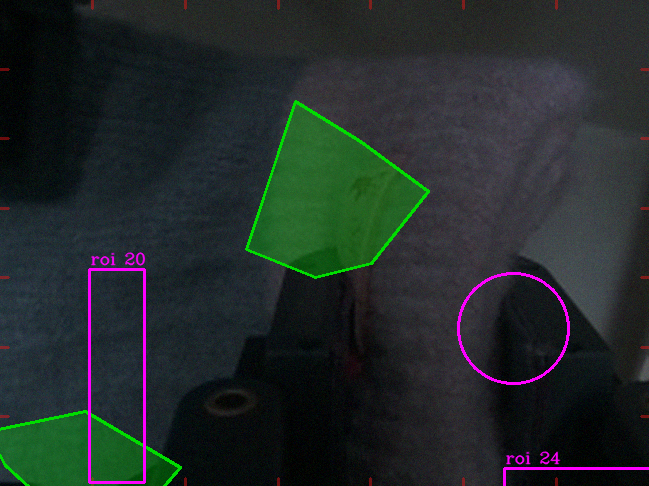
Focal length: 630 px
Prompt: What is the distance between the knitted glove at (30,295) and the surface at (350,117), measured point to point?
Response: Roughly 6.3 cm

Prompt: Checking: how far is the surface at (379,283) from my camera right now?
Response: Roughly 9.3 cm

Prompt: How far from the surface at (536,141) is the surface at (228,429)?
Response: Roughly 6.6 cm

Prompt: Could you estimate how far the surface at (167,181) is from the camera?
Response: Roughly 11.6 cm

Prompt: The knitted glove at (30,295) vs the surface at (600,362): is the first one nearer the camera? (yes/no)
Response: No

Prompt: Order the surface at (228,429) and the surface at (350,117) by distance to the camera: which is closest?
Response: The surface at (228,429)

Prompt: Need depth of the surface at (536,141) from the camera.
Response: Roughly 9.9 cm

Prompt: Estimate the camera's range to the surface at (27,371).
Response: Roughly 10.9 cm

